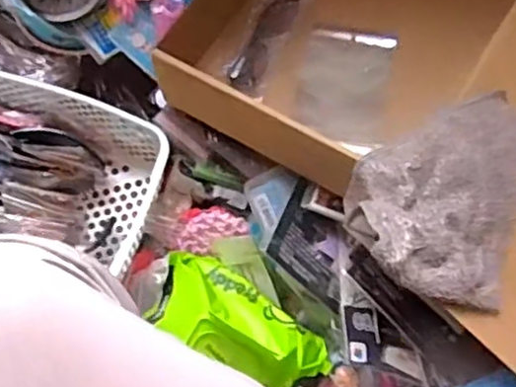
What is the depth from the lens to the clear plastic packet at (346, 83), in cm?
69.7
